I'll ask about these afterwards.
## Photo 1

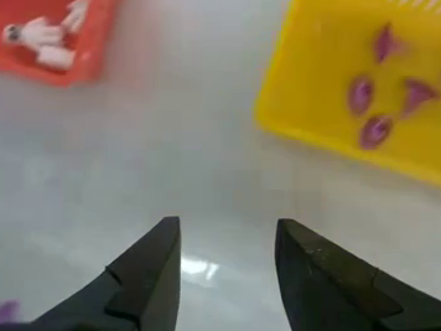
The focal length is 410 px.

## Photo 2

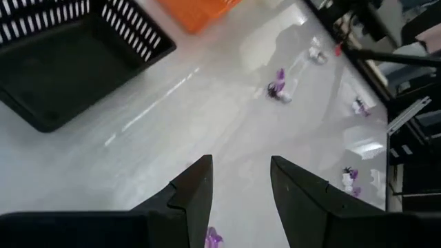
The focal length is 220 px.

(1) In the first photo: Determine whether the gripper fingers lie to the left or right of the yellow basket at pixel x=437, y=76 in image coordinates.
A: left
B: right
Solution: A: left
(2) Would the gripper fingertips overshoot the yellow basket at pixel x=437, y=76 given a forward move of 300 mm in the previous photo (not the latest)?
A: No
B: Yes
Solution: B: Yes
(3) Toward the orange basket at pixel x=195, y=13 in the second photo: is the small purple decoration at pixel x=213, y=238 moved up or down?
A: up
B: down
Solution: A: up
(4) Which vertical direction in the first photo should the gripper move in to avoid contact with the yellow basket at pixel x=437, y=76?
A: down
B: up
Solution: A: down
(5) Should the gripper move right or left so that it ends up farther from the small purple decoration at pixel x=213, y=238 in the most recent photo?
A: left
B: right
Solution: B: right
